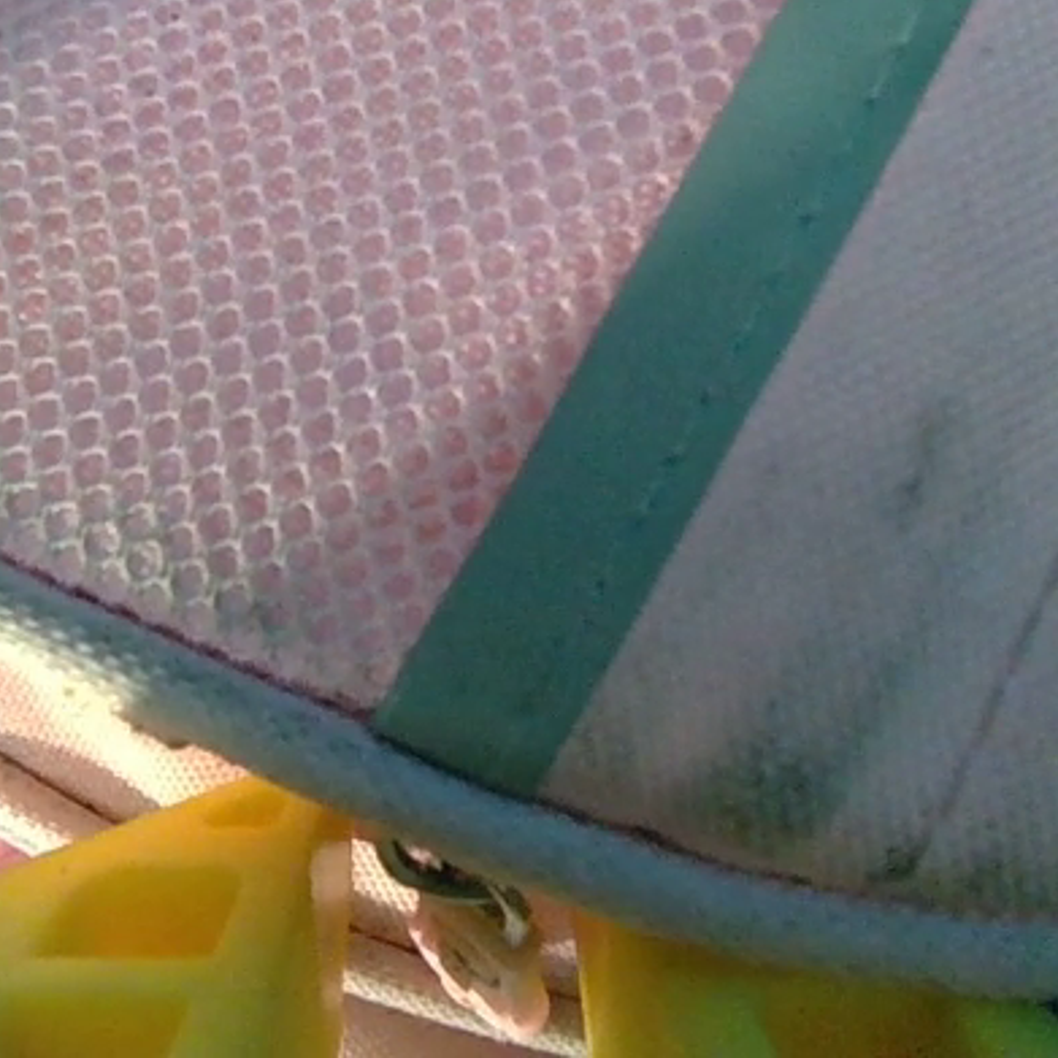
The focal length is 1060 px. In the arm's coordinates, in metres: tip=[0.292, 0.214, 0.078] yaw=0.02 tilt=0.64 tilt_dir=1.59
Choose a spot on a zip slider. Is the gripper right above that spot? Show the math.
Zip slider: at (474, 934)
Where the gripper would land: (460, 812)
Error right in the picture ≈ 0.001 m
Error up in the picture ≈ -0.007 m
Picture right, in the arm's axes = (cos(yaw), sin(yaw)) = (cos(0.02), sin(0.02)) = (1.000, 0.020)
Picture up, in the arm's axes = (-sin(yaw), cos(yaw)) = (-0.020, 1.000)
Move = error right × picture right + error up × picture up = 0.001 × (1.000, 0.020) + (-0.007) × (-0.020, 1.000) = (0.001, -0.007) m
New position = tip + move = (0.292, 0.214) + (0.001, -0.007) = (0.293, 0.207) m
Distance to move = √(0.001² + (-0.007)²) = 0.007 m
Lined up (within 0.02 m)? 0.007 < 0.02, so yes
